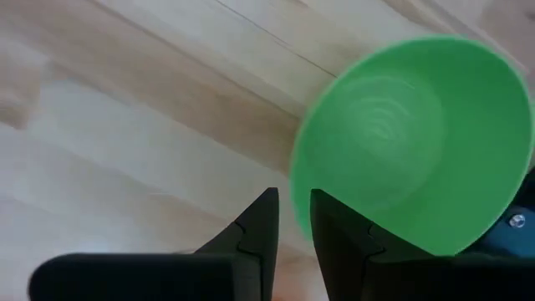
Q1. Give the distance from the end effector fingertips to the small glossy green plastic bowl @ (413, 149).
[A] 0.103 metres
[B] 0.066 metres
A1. A

